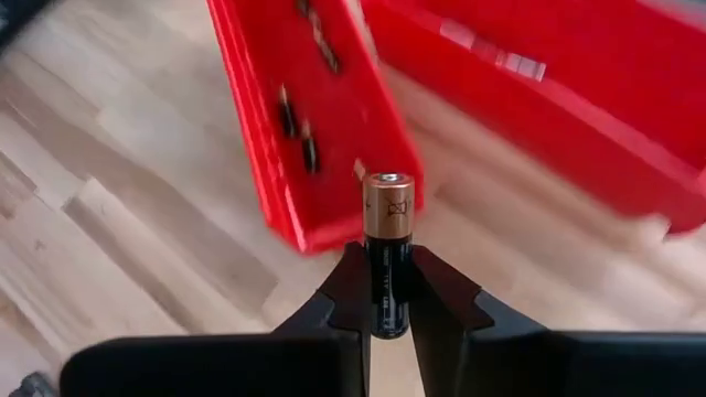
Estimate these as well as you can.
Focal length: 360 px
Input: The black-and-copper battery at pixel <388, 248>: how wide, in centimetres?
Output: 1.1 centimetres
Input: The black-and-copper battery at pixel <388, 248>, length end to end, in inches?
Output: 1.7 inches
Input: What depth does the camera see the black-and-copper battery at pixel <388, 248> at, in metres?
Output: 0.090 metres
